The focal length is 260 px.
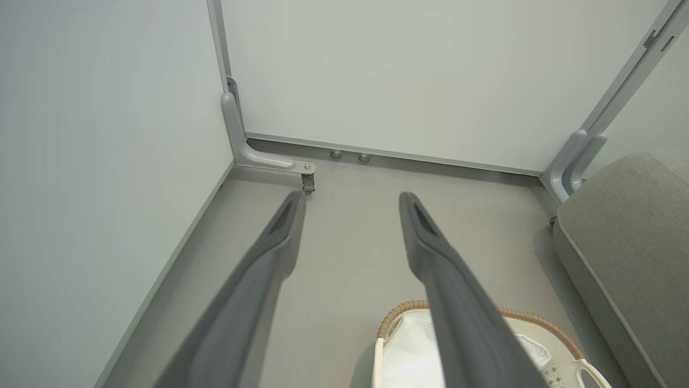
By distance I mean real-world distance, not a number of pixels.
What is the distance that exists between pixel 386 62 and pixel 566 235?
0.562 metres

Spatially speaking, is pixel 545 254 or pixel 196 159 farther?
pixel 545 254

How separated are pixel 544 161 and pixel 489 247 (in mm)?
351

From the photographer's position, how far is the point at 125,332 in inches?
14.05

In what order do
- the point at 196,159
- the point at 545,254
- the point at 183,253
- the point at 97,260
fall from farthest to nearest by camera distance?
the point at 545,254 → the point at 183,253 → the point at 196,159 → the point at 97,260

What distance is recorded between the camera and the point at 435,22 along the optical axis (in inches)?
21.83

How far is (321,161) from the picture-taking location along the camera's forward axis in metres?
0.833

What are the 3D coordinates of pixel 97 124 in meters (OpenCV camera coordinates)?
(-0.268, -0.066, 0.276)

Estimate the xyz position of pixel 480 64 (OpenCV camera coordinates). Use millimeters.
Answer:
(321, -284, 606)

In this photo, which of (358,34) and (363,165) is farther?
(363,165)

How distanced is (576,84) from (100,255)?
0.978 meters

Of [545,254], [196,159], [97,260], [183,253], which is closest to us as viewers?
[97,260]

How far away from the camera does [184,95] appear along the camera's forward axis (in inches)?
16.72

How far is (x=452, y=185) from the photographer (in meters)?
0.818

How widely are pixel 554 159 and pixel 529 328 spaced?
593 mm

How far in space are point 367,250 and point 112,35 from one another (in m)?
0.557

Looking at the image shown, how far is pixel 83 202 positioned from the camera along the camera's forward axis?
271 mm

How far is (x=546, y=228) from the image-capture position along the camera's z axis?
28.53 inches

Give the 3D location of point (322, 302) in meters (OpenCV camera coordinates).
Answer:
(-0.041, 0.229, 0.515)

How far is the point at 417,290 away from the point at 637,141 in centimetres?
78.8

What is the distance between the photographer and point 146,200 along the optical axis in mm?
370

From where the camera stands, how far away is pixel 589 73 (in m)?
0.603

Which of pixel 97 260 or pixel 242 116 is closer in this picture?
pixel 97 260
